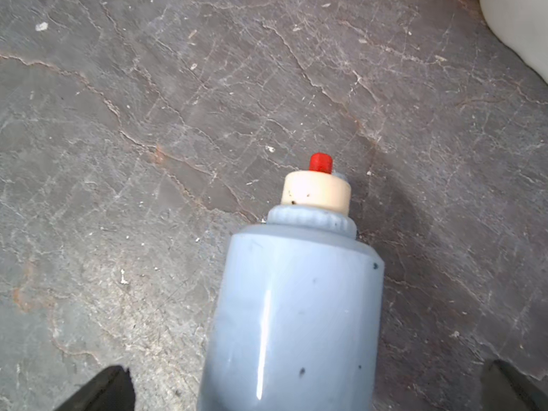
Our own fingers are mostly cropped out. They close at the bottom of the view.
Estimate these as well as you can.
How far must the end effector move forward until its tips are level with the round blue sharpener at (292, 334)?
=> 1.1 cm
